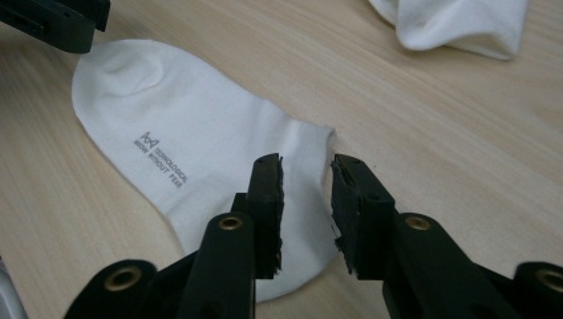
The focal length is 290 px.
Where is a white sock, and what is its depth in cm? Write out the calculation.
Position in the image: (181, 128)
Edge pixels: (172, 224), (242, 89)
Span in the image = √((242 - 172)² + (224 - 89)²) = 152 px
Real span ≈ 8.4 cm
Distance = focal length × real span / span in the image = 290 × 8.4 / 152 = 16.0 cm
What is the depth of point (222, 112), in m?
0.164
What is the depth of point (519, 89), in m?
0.152
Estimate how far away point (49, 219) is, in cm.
15.3
